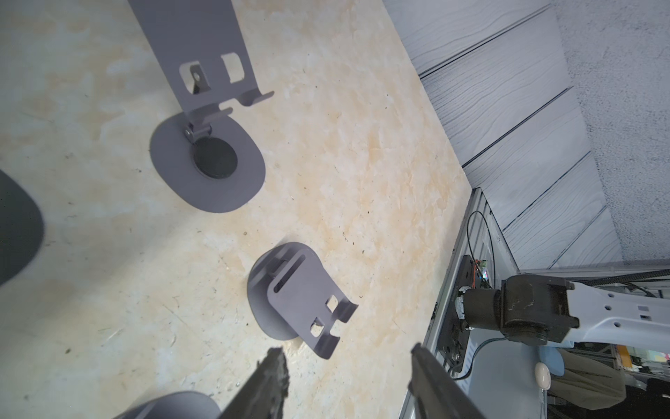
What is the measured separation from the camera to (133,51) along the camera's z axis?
18.0cm

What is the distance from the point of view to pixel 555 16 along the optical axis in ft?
1.243

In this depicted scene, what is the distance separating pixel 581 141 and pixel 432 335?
45.5 cm

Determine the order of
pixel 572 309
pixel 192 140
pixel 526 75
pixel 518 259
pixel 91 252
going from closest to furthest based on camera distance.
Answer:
1. pixel 91 252
2. pixel 192 140
3. pixel 572 309
4. pixel 526 75
5. pixel 518 259

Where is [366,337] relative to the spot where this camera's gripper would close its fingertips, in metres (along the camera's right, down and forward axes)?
(0.028, 0.080, 0.189)

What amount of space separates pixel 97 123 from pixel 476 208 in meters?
0.631

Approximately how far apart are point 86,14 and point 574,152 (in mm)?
708

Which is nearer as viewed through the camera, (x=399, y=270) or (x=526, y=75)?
(x=399, y=270)

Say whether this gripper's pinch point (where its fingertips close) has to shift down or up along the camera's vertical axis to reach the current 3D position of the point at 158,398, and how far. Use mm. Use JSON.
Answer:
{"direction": "down", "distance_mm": 60}

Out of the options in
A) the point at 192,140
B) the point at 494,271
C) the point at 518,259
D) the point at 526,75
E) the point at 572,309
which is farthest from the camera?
the point at 518,259

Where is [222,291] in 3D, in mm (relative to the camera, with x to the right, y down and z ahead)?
(-99, 53, 193)

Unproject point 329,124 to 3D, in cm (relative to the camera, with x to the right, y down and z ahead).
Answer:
(-1.7, -11.8, 30.3)

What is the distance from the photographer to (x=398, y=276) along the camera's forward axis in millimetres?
342

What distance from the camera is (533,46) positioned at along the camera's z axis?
411 millimetres

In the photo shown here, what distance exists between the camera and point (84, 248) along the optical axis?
0.147m

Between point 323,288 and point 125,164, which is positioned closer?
point 125,164

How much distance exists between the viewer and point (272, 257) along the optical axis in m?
0.225

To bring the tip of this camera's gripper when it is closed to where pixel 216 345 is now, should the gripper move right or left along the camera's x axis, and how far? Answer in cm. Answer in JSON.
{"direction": "left", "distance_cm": 9.9}

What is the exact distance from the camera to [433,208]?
44.2cm

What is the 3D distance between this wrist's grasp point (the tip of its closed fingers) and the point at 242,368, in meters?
0.142

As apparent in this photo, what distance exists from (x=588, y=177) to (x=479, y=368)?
16.69 inches

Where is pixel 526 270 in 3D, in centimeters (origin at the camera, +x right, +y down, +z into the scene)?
(52.1, 12.7, 66.6)

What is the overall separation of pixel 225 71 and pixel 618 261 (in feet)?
2.692

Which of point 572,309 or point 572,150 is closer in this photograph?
point 572,309

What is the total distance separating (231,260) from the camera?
0.201m

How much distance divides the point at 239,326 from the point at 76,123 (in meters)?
0.173

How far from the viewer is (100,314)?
0.146m
